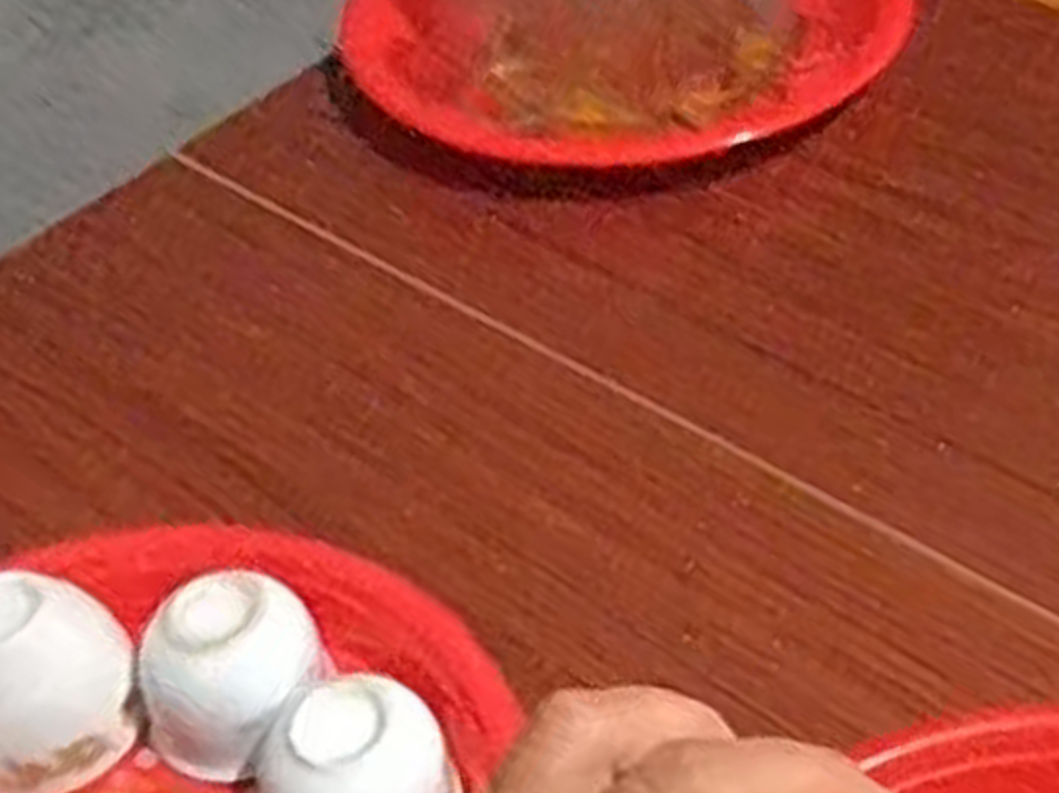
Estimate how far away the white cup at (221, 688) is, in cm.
43.3
